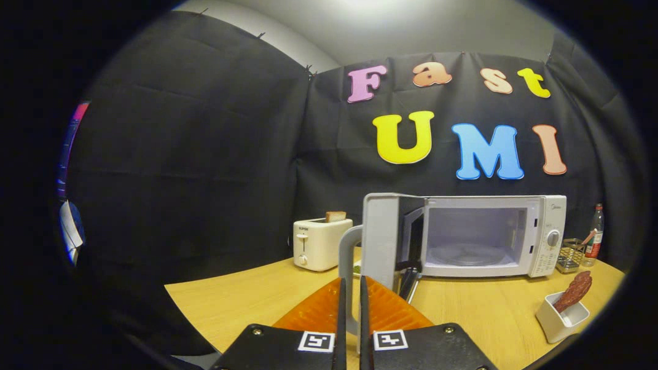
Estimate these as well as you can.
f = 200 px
am i right that pixel (351, 59) is further from camera than pixel (472, 145)
Write 1 for yes and 0 for no.

1

Figure out the depth difference between pixel (288, 92) and the closer pixel (489, 185)

about 48.2 centimetres

Distance from pixel (509, 182) to pixel (489, 185)?

about 10.6 centimetres

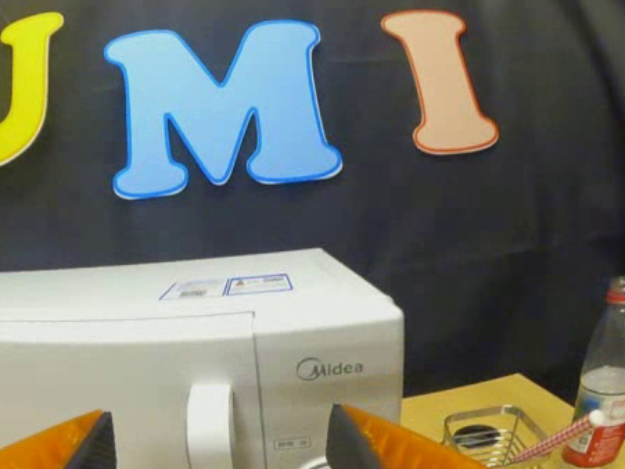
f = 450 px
am i right that pixel (218, 385) is further from camera than pixel (69, 145)
Write 1 for yes and 0 for no.

0

Distance from pixel (68, 340) to pixel (69, 145)?

about 56.2 centimetres

